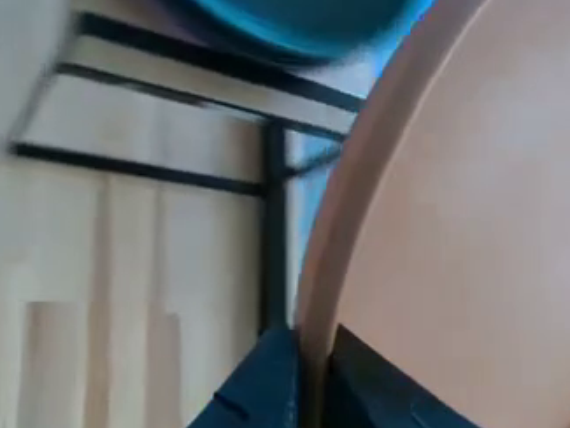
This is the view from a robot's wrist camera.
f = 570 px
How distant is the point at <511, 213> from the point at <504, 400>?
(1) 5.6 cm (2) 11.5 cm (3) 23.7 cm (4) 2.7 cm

1

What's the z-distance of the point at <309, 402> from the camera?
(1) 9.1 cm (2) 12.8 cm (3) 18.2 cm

1

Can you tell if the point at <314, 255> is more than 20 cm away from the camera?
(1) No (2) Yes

1

